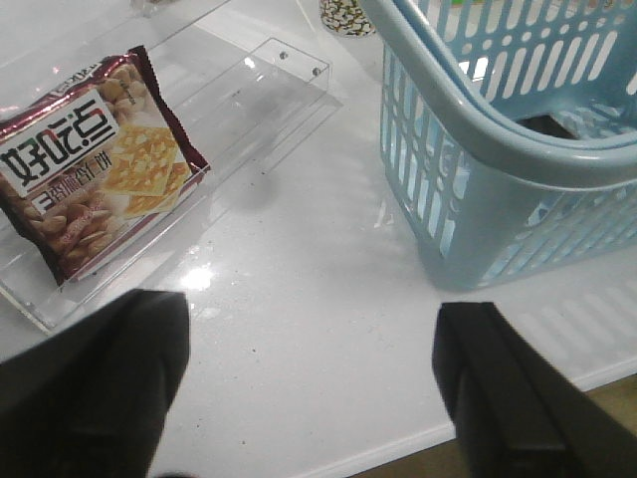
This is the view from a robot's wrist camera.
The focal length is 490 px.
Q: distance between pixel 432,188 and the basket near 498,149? ~0.119 m
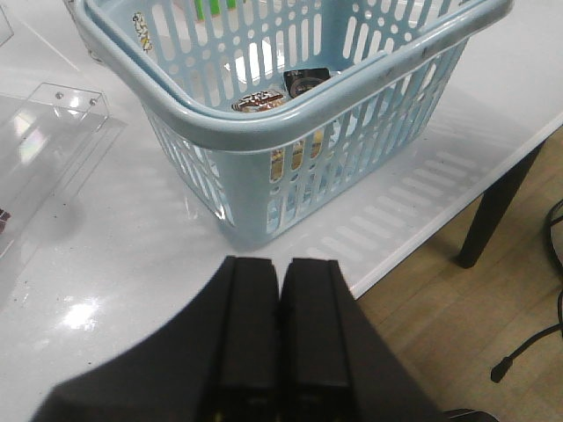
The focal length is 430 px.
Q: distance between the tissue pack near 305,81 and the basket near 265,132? ~0.280 m
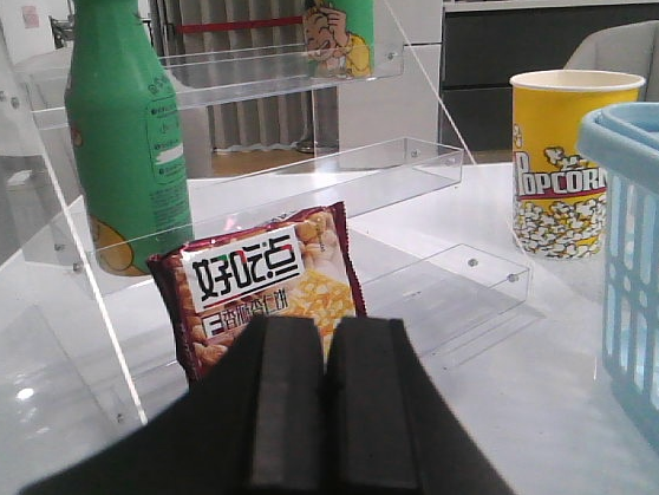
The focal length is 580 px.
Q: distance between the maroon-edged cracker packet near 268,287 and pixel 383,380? ~0.281 m
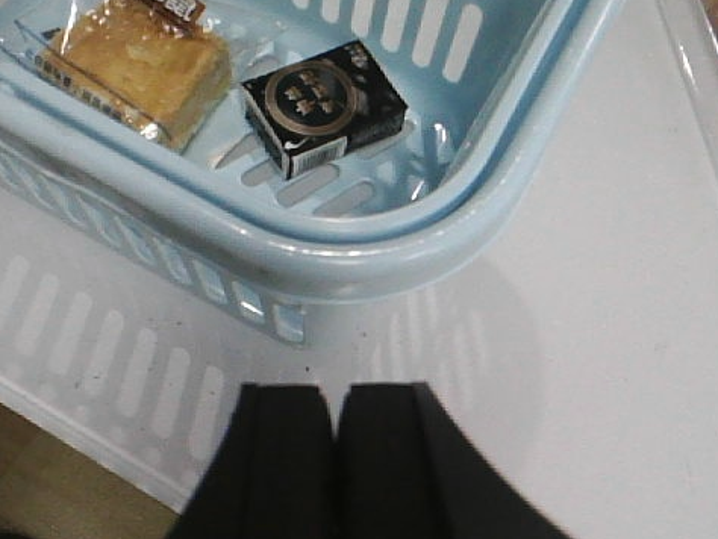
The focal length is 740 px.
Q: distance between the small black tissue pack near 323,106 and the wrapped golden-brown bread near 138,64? ~0.097 m
